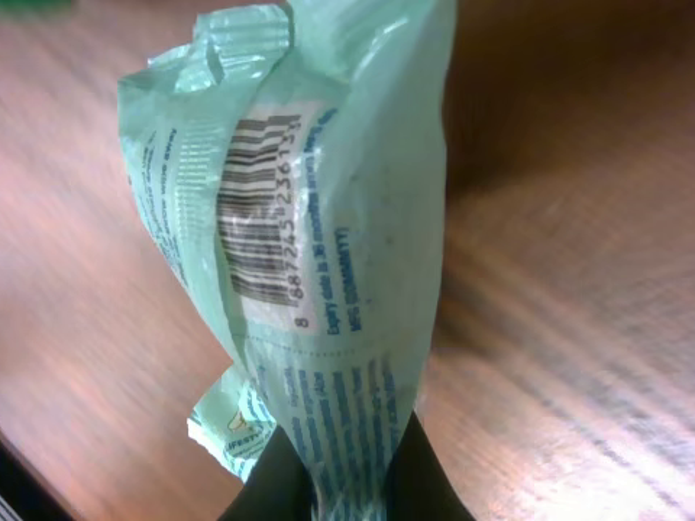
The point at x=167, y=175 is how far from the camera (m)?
Somewhere near 0.080 m.
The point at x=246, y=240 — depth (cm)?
About 6.7 cm.
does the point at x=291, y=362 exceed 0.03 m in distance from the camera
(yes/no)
Yes.
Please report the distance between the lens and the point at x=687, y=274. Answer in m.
Somewhere near 0.100 m.
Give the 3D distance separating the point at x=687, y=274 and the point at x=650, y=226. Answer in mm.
About 13 mm apart.
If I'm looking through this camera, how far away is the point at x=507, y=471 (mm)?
139 mm from the camera.
